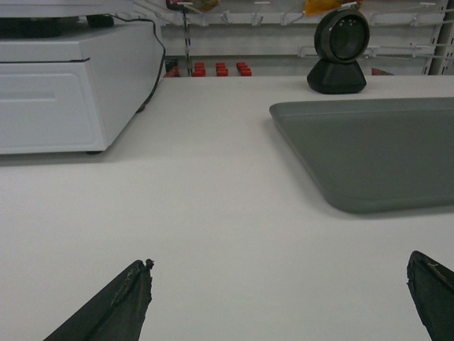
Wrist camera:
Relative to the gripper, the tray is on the right.
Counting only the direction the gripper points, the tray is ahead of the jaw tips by 8 in.
